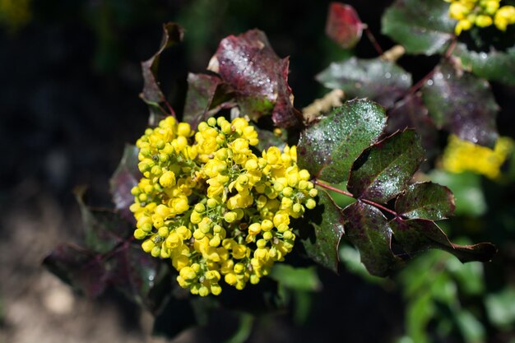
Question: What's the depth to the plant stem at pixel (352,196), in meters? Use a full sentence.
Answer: The distance between the lens and the plant stem at pixel (352,196) is 0.35 meters.

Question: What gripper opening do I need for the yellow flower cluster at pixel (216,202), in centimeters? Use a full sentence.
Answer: From the image, the width of the yellow flower cluster at pixel (216,202) is estimated at 8 centimeters.

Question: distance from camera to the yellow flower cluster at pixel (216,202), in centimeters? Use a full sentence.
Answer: Seen from the camera, the yellow flower cluster at pixel (216,202) lies at a depth of 33 centimeters.

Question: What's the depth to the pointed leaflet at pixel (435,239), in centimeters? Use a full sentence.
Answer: The camera sees the pointed leaflet at pixel (435,239) at a depth of 32 centimeters.

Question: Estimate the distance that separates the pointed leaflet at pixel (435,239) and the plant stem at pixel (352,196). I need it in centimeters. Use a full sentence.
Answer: The distance from the pointed leaflet at pixel (435,239) to the plant stem at pixel (352,196) is 4 centimeters.

